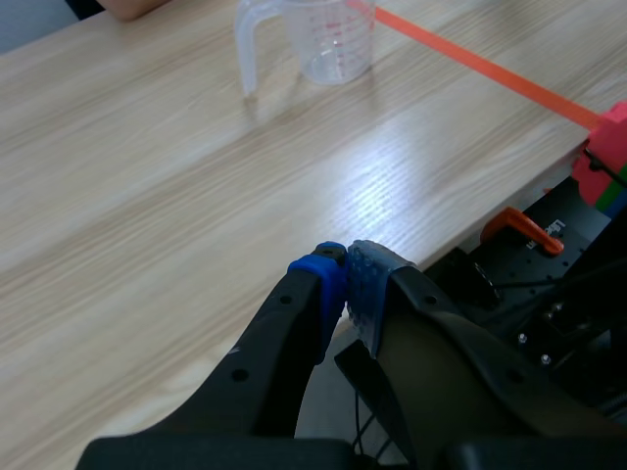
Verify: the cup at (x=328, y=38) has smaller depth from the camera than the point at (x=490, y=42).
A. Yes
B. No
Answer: A
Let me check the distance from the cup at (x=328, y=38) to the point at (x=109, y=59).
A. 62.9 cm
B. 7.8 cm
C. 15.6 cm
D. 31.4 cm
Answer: D
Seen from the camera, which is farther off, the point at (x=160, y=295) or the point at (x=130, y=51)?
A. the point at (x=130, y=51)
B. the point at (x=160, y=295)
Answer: A
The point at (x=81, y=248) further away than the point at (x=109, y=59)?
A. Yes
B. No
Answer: B
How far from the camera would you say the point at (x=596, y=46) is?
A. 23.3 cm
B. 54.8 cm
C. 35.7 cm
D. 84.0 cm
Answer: C
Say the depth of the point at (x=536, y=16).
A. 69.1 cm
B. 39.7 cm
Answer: B
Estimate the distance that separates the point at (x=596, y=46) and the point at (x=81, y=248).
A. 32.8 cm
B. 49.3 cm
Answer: B
